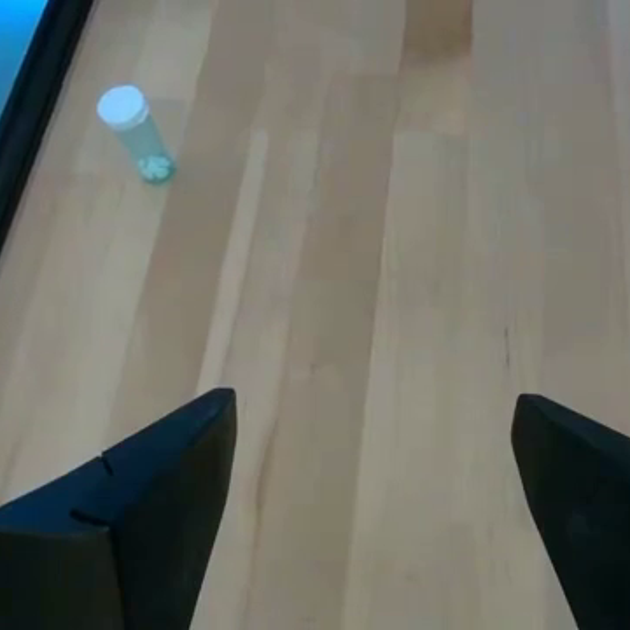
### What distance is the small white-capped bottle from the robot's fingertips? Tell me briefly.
Estimated at 28.0 centimeters.

